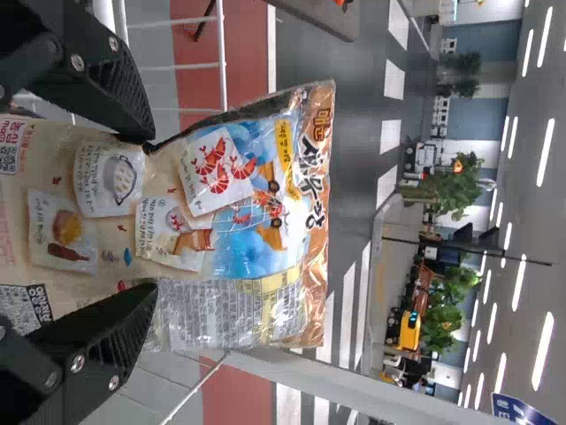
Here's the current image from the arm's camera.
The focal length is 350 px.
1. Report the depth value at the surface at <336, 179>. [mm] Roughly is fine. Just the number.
3736
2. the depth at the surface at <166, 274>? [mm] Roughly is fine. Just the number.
168
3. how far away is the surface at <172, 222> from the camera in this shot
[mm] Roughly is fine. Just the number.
162
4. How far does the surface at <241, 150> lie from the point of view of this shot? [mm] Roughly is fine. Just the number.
163
